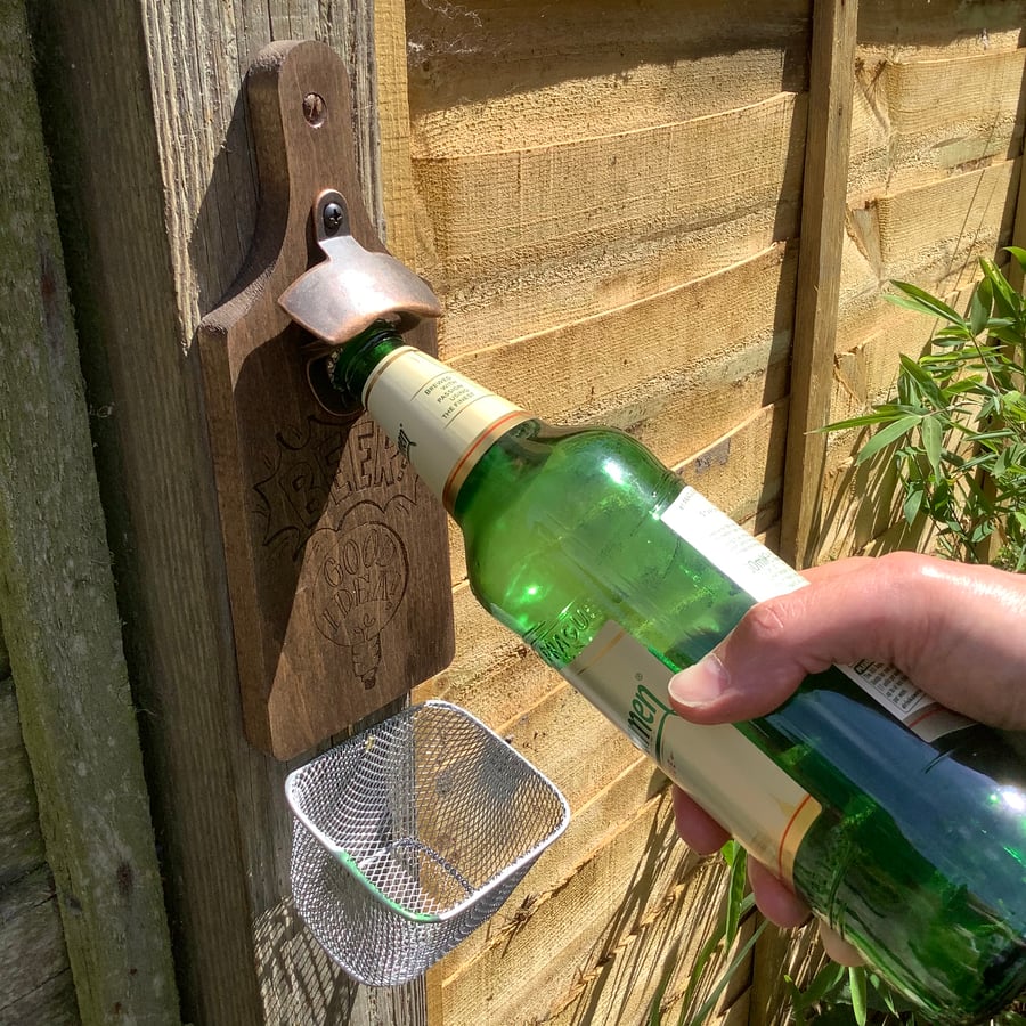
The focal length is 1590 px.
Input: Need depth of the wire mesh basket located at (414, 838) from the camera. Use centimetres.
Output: About 65.2 centimetres from the camera.
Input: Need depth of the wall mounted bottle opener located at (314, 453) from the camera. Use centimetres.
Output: About 55.7 centimetres from the camera.
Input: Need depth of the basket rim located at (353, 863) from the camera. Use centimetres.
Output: About 56.8 centimetres from the camera.
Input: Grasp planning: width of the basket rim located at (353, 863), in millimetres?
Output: Approximately 98 millimetres.
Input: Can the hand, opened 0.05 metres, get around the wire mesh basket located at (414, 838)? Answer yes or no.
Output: No
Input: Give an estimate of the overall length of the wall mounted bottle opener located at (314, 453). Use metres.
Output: It measures roughly 0.240 metres.
